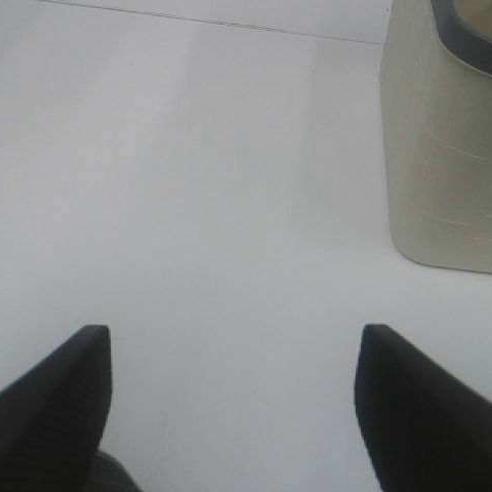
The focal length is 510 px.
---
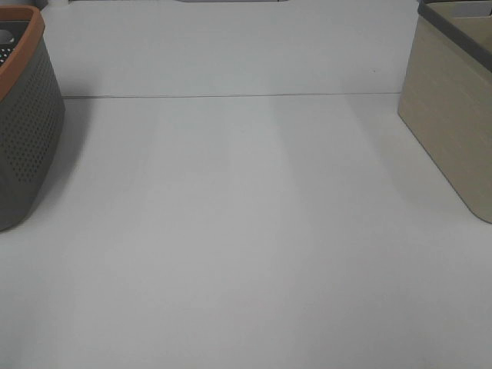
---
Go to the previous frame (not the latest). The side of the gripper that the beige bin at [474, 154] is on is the right.
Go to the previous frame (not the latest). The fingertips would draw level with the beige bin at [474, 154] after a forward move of 22.3 centimeters.
